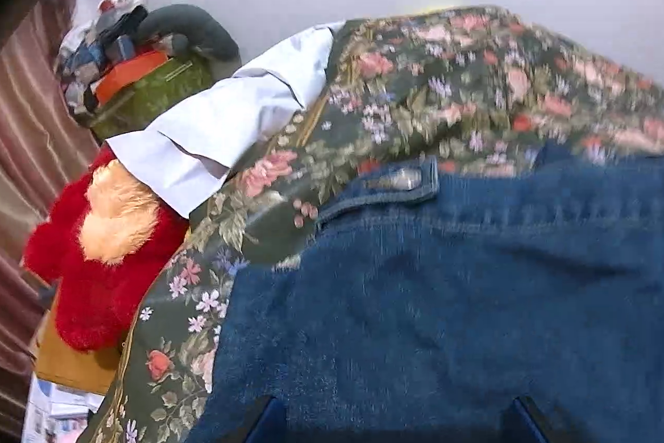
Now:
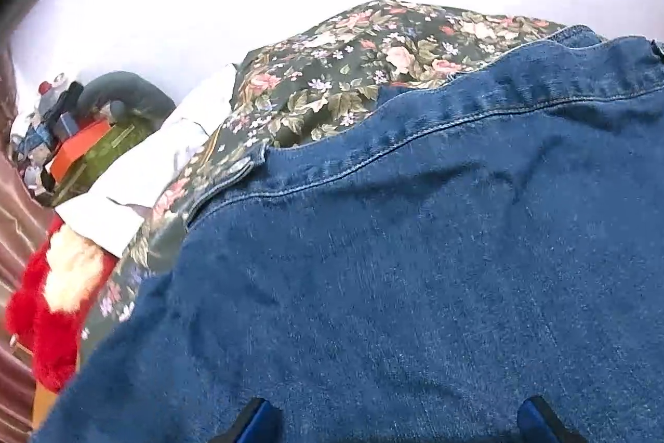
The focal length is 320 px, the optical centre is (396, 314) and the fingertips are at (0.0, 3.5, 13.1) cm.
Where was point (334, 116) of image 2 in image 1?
[463, 134]
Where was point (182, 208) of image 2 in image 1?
[292, 191]
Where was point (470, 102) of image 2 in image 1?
[642, 203]
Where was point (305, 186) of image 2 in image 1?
[481, 229]
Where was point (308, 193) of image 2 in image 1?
[483, 237]
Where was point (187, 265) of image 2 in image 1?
[320, 274]
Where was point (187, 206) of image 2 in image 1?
[301, 192]
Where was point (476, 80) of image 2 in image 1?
[649, 183]
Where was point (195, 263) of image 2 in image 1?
[331, 274]
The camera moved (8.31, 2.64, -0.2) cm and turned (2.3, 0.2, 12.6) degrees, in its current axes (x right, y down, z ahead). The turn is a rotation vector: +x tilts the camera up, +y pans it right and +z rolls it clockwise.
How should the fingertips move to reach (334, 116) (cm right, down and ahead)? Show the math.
Match in image 1: (463, 134)
Lens distortion: too large to triangulate
Depth by eye ≈ 25.7 cm
Right of the camera ≈ -5.9 cm
Down from the camera ≈ -18.8 cm
Offset = (right, down, depth) - fingertips = (-5.9, -18.8, 25.7) - (0.0, 3.5, 13.1) = (-5.9, -22.3, 12.6) cm
Is that point where the fingertips would close? no
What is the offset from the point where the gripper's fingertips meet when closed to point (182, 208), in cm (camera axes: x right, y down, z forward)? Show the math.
Match in image 1: (292, 191)
Lens distortion: too large to triangulate
Depth by eye ≈ 19.8 cm
Right of the camera ≈ -16.7 cm
Down from the camera ≈ -8.3 cm
Offset = (right, down, depth) - fingertips = (-16.7, -8.3, 19.8) - (0.0, 3.5, 13.1) = (-16.7, -11.8, 6.7) cm
Is that point where the fingertips would close? no
